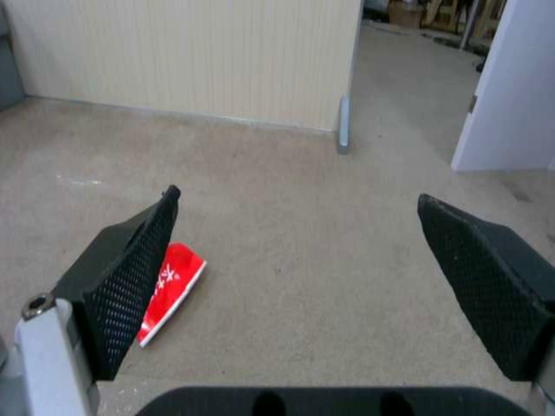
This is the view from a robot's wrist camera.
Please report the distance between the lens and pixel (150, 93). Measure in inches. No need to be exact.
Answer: 43 inches.
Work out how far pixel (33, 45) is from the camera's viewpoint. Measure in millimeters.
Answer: 1021 millimeters.
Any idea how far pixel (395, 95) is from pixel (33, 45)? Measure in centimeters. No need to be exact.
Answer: 160 centimeters.
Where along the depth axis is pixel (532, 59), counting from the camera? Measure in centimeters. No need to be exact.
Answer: 85 centimeters.
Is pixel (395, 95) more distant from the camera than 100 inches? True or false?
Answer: False.
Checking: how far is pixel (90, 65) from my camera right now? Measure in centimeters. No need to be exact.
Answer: 104 centimeters.
